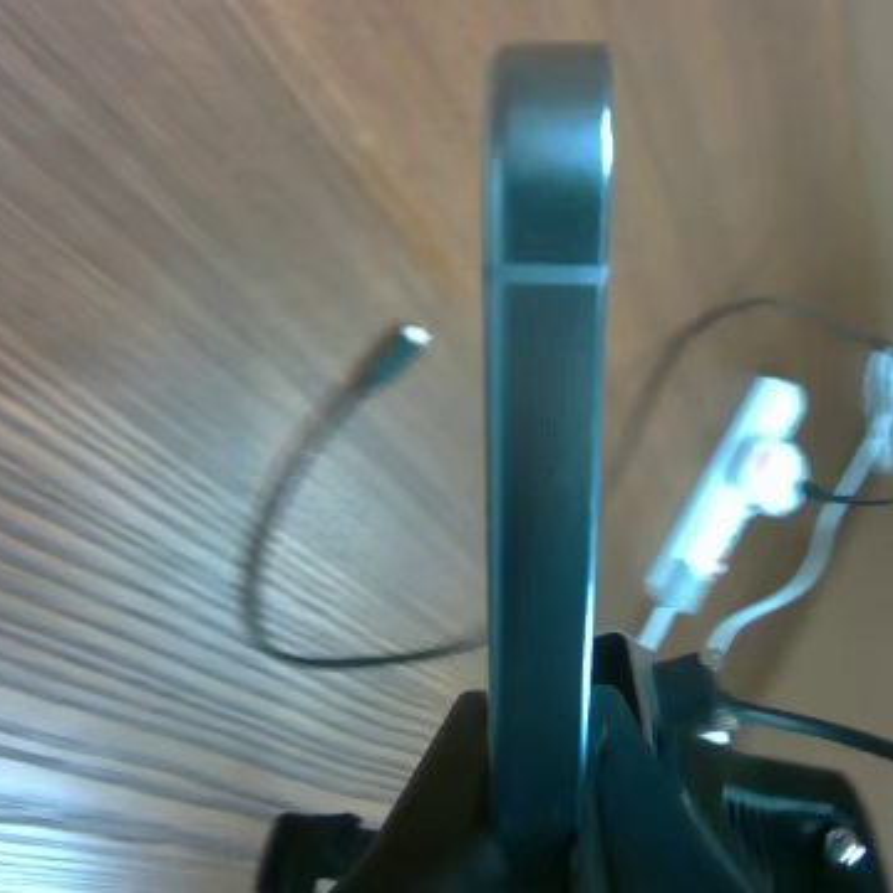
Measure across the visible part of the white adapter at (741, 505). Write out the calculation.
True size ~ 20.6 cm
Opposite edges: (684, 610), (804, 393)
Size in pixels = sqrt((804 - 684)**2 + (610 - 393)**2) = 248 px
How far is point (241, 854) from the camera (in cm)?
37.8
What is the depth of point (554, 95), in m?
0.06
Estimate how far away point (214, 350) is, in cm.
28.9
